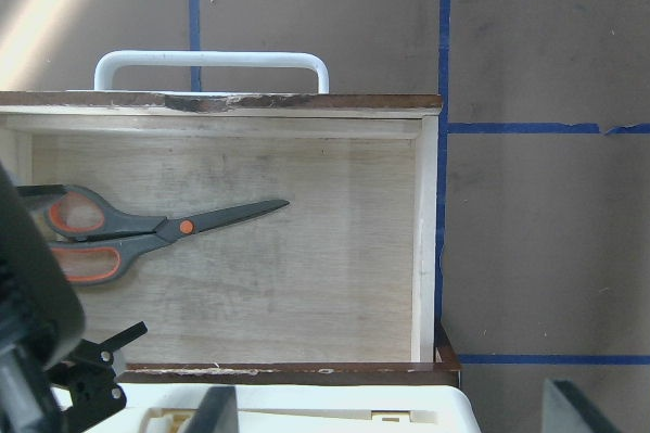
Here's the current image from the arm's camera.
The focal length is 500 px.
**Ignoring left-right and up-down, how far ahead of the fingers along the approach axis is the handle near (114, 61)? In m, please. Use a full sentence.**
The forward offset of the handle near (114, 61) from the gripper's fingertips along the gripper's axis is 0.201 metres.

**Along the gripper's own up/down axis, how far is the handle near (114, 61) from the gripper's pointing line? In m, please. Use a full sentence.**
On the wrist cam picture, the handle near (114, 61) is away from where the fingers aim, vertically, by 0.140 metres up.

**Compute the lateral displacement of the handle near (114, 61) from the center of the fingertips. In m, please. Use a full sentence.**
I need to move sideways to line up with the handle near (114, 61), and the move is 0.176 metres to the left.

